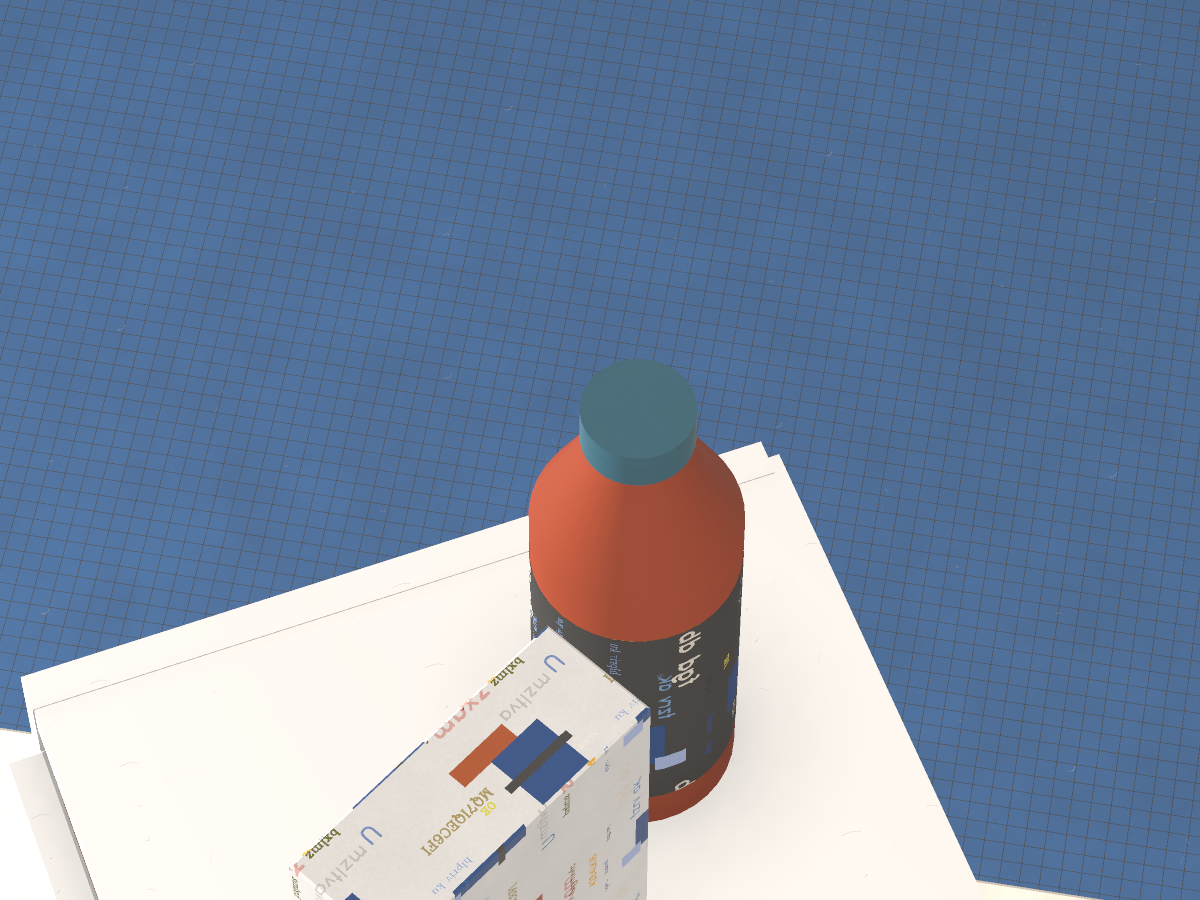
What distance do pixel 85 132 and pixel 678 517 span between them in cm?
205.0

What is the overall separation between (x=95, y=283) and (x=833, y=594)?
72.34 inches

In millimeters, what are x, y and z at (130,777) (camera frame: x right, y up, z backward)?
(-132, -92, -1405)

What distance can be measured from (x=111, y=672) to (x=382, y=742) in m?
0.08

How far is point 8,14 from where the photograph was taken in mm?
3340

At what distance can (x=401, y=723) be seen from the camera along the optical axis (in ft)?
4.64

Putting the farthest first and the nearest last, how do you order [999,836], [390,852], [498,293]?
[498,293]
[999,836]
[390,852]

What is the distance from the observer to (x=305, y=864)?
119.6 cm

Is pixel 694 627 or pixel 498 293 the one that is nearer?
pixel 694 627

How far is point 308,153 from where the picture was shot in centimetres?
328.0

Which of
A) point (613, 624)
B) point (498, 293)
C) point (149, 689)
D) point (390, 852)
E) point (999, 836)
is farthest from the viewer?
point (498, 293)

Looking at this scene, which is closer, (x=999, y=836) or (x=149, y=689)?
(x=149, y=689)

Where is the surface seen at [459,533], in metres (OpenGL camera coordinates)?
(-0.088, -0.052, -3.127)

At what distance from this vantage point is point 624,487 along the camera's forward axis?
1275 mm

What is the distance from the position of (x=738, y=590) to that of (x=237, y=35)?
2047 mm

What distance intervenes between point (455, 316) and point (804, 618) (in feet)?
5.88

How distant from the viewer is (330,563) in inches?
122.65

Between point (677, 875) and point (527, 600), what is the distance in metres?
0.10

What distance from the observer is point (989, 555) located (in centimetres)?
311.9

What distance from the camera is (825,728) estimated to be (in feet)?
4.64

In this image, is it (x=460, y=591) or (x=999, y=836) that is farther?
(x=999, y=836)

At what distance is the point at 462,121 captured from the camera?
3.29 m

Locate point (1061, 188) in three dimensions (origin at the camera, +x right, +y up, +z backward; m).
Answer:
(0.302, 0.171, -3.266)
